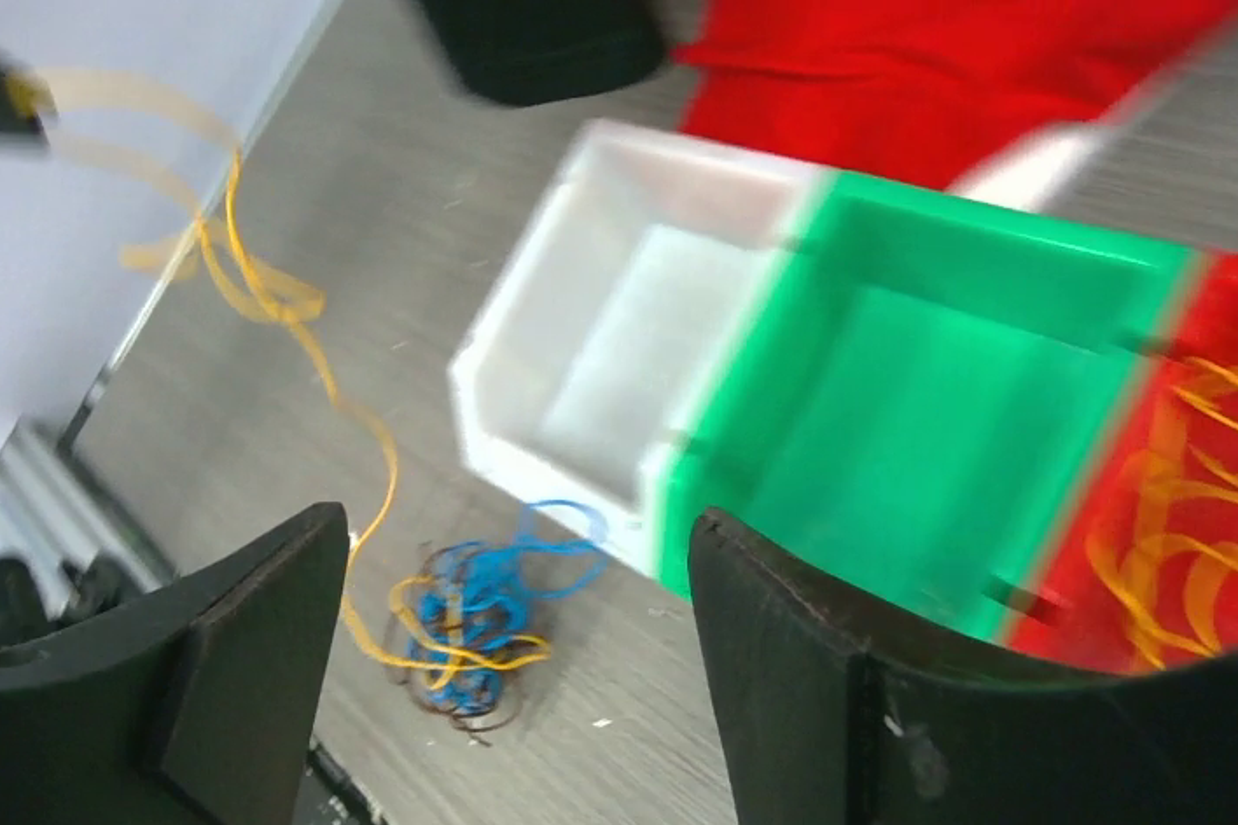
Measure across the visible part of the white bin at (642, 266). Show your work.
Real size: about 17.7 cm
Opposite edges: (540, 499), (697, 140)
Size in pixels = sqrt((697 - 540)^2 + (499 - 140)^2) = 392 px
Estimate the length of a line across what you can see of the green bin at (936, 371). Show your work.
Real size: about 11.8 cm
Opposite edges: (755, 323), (1074, 498)
Size in pixels = sqrt((1074 - 755)^2 + (498 - 323)^2) = 364 px
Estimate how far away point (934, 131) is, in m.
0.347
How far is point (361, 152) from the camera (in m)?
0.563
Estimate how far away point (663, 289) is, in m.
0.406
